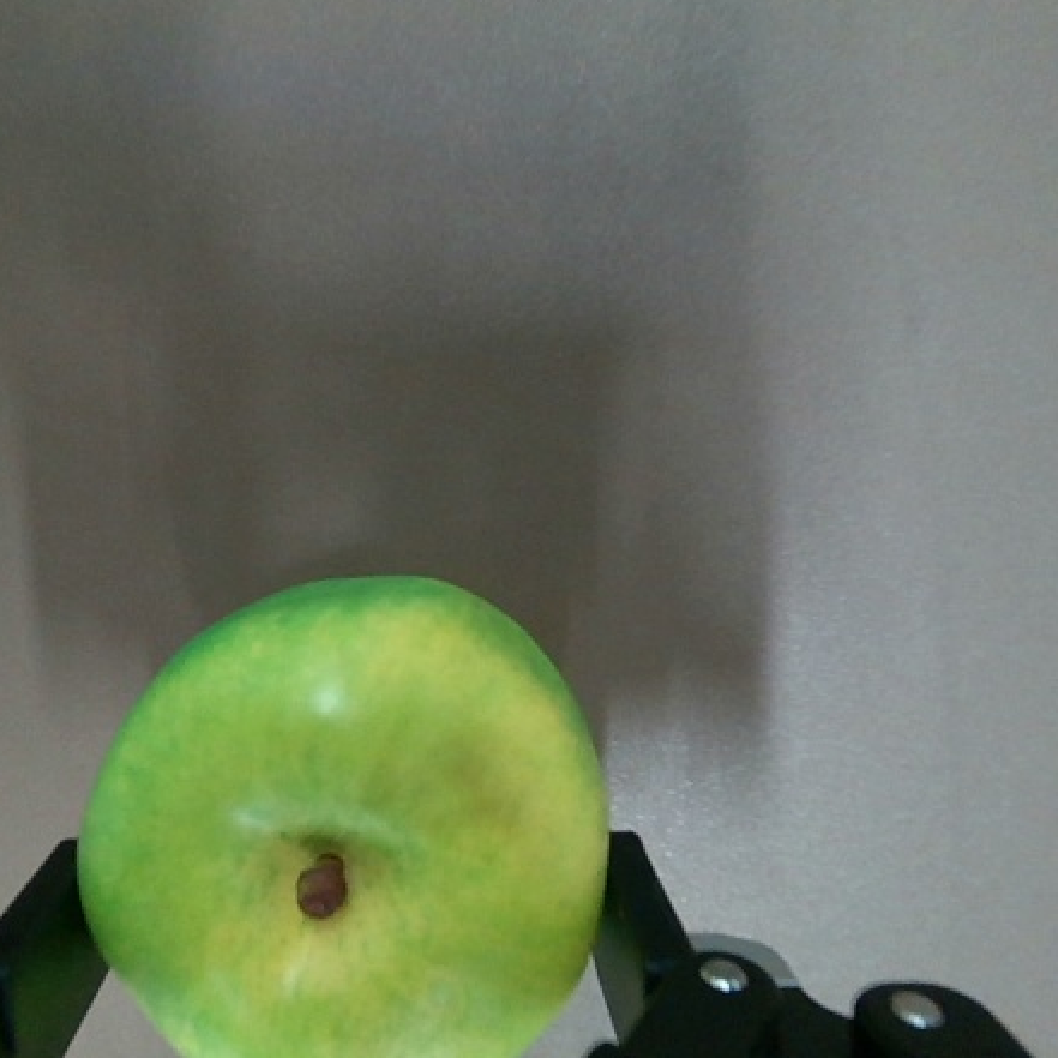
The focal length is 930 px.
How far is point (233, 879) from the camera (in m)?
0.121
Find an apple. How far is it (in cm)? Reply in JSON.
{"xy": [344, 831], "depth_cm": 12.0}
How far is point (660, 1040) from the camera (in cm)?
9.3
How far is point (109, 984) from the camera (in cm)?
19.7
